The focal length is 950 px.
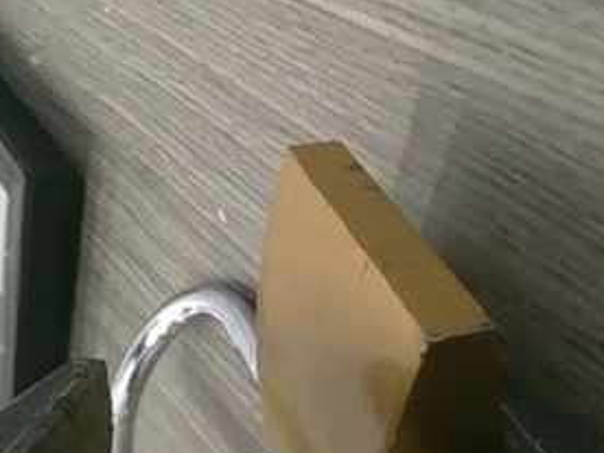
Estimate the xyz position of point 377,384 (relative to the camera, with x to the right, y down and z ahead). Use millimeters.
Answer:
(10, 20, 121)

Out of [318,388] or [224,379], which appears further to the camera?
[224,379]

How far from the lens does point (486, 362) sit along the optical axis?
0.12 metres

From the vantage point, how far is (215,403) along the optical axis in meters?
0.23

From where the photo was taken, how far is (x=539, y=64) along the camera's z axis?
0.14 metres

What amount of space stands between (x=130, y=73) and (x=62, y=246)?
6.2cm

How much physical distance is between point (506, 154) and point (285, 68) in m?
0.06

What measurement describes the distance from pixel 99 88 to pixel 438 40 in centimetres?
12.9

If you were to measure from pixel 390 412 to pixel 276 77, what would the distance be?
0.09m

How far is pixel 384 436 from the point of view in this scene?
120 millimetres

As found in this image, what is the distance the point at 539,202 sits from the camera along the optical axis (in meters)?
0.14

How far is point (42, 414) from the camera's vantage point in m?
0.12

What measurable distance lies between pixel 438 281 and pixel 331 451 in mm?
31

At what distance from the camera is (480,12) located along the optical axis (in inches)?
5.64

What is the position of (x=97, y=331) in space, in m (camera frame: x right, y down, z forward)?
(-0.061, 0.031, 0.280)

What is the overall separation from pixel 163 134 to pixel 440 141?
0.10 m

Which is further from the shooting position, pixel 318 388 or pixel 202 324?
pixel 202 324

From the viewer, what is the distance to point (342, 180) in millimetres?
139

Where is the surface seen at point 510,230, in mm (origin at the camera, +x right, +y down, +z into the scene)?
(32, 1, 144)

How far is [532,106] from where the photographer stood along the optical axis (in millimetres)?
137
